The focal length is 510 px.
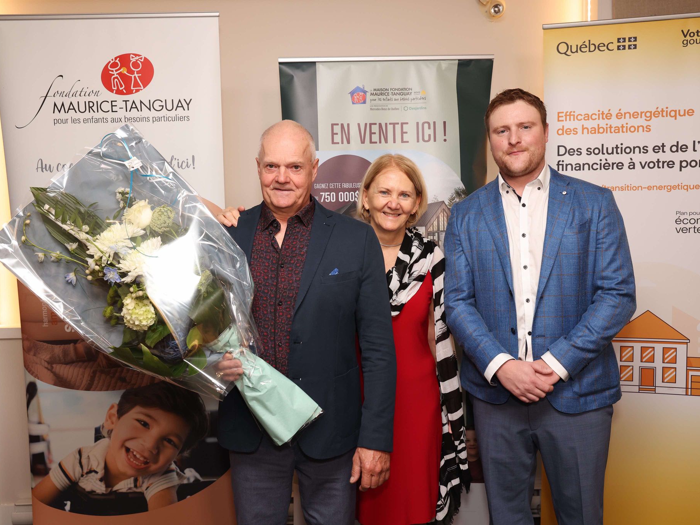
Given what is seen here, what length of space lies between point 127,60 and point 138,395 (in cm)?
168

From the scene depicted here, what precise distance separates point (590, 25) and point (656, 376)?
184 cm

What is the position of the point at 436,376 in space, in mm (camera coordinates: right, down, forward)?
(387, 513, 2311)

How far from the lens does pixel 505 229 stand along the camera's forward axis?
2.03m

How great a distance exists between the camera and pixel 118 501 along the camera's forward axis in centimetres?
254

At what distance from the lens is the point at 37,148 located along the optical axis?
2518mm

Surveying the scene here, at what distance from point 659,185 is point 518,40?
1238 millimetres

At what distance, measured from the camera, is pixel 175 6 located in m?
3.09

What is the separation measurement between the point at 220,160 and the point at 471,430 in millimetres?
1963

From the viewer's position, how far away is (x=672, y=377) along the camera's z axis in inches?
106

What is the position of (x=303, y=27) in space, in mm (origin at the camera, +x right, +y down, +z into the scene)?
(-288, -1449, 3151)

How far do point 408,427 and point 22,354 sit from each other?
2.24 metres

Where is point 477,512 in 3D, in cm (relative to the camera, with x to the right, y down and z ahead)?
(70, 137, 283)

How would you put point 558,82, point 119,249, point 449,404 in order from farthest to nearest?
point 558,82 > point 449,404 > point 119,249

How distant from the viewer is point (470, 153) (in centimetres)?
280

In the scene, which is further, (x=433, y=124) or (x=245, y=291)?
(x=433, y=124)

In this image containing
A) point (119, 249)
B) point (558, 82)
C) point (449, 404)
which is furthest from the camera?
point (558, 82)

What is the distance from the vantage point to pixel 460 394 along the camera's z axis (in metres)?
2.33

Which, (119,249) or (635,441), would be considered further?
(635,441)

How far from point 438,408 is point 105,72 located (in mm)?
2295

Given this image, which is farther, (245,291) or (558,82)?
(558,82)

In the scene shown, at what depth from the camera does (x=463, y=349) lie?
207cm

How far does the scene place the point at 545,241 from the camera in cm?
197
